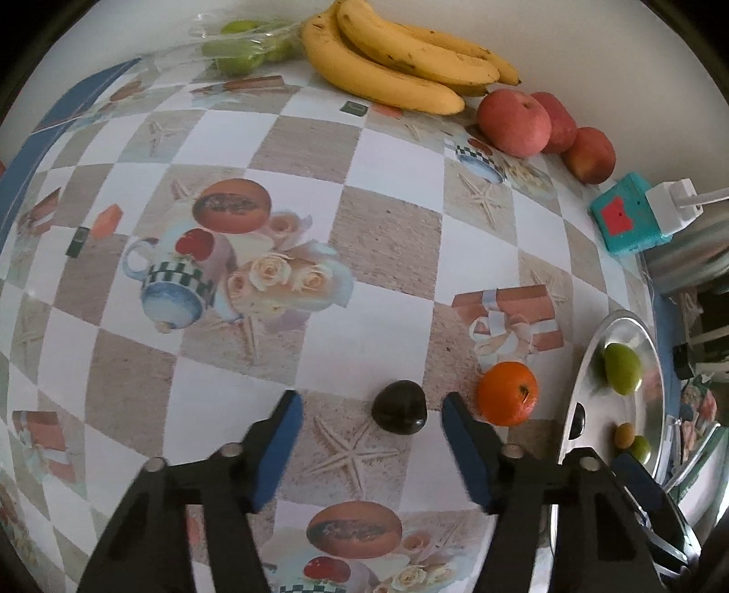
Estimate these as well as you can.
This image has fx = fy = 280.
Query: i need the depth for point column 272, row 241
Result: Depth: 14.5 centimetres.
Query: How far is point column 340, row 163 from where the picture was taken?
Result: Around 16.3 centimetres.
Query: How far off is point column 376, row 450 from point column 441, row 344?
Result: Best guess: 6.8 centimetres.
